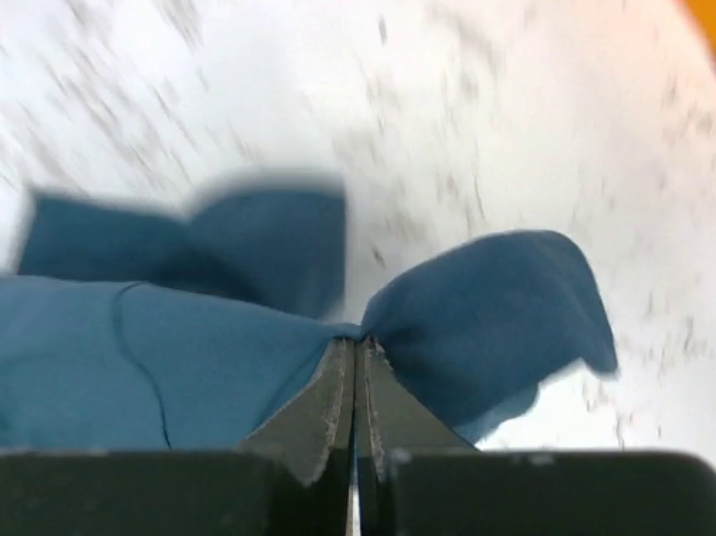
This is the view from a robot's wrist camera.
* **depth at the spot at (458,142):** 16.1 in.
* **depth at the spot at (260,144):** 16.5 in.
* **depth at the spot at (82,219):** 15.6 in.
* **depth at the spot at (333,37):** 16.9 in.
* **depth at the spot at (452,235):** 15.6 in.
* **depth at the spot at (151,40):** 17.3 in.
